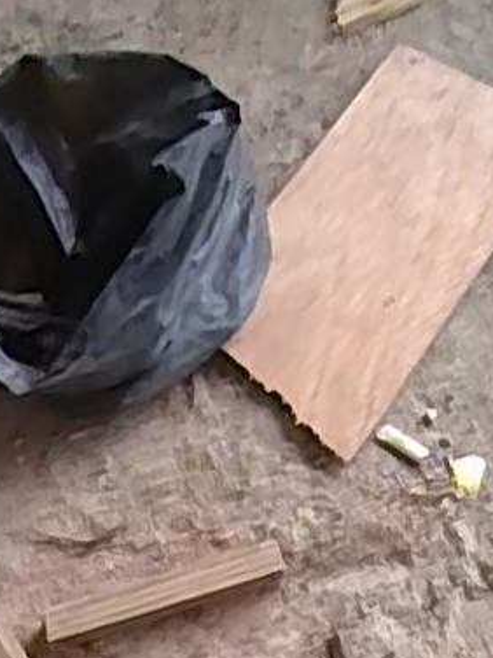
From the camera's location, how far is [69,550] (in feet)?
1.864

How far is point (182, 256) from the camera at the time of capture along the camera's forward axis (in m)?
0.591

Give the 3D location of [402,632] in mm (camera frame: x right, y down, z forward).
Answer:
(80, 156, 554)

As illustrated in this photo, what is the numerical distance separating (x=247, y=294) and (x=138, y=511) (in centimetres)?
13.8

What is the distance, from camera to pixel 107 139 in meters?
0.638

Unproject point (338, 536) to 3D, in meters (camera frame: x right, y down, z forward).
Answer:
(0.048, 0.109, 0.574)

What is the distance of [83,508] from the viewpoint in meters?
0.583

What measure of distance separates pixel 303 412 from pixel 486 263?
159mm

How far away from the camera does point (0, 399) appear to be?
61.8cm

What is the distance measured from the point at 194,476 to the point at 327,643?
4.47 inches

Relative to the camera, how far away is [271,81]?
779mm

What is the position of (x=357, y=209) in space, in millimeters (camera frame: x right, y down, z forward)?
(70, -75, 692)

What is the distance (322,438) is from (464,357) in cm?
10.6

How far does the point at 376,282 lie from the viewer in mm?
659

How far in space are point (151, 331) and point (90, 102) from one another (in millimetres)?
144

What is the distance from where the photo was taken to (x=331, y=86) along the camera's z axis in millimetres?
770

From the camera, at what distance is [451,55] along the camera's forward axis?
2.647 feet

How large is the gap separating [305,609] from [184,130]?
0.269 metres
